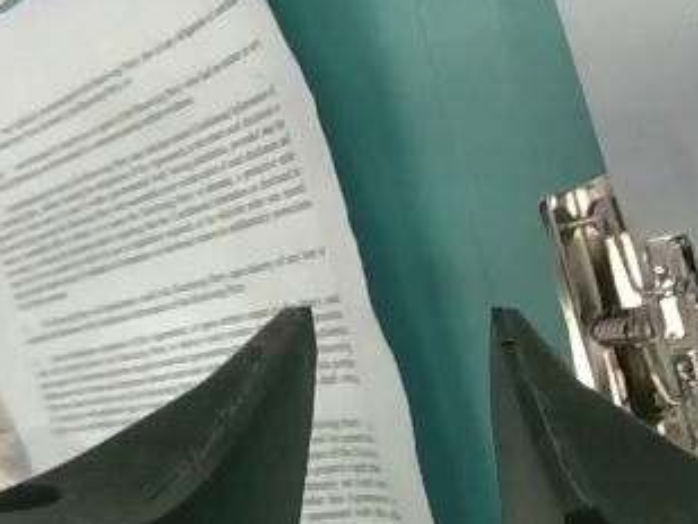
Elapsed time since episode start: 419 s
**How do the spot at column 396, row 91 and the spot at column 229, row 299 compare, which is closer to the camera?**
spot at column 396, row 91

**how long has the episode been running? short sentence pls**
The episode has been running for 419 s.

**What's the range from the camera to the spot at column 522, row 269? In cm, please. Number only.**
20.2

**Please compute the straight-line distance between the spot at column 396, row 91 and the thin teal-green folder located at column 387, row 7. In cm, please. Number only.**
2.0

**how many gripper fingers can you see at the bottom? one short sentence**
Two gripper fingers are visible.

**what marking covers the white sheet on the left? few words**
lines of dark printed text

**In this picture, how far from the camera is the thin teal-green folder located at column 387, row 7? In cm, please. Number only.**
21.2

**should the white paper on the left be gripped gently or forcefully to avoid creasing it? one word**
Gently

